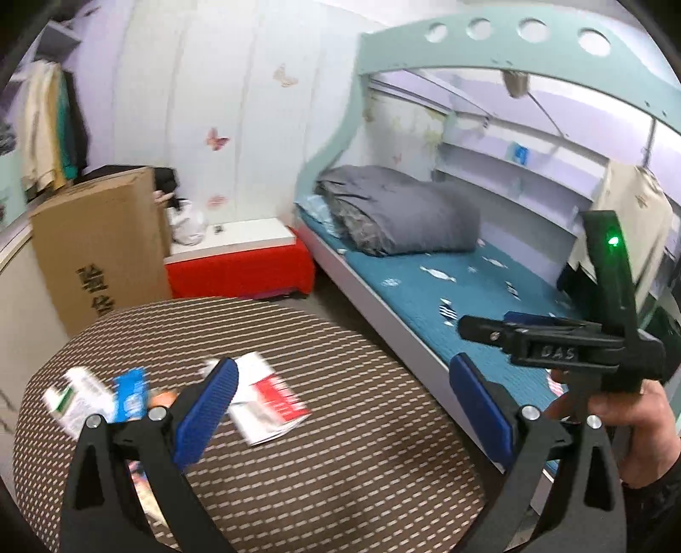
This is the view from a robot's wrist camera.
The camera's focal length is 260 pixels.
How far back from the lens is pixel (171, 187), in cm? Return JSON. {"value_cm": 99.8}
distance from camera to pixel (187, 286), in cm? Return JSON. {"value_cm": 109.8}
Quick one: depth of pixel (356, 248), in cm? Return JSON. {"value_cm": 122.9}
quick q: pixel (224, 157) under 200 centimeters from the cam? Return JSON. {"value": true}
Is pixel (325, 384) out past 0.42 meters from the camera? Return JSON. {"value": false}
